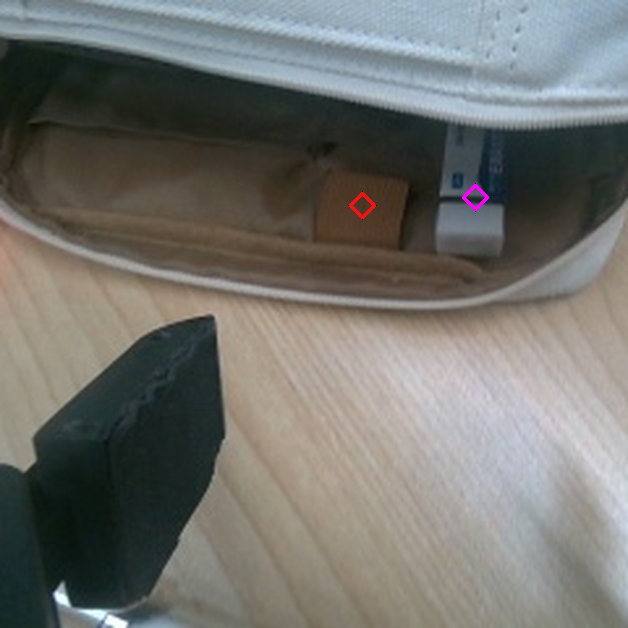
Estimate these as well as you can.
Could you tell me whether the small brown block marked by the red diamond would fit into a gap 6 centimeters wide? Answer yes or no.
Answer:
yes
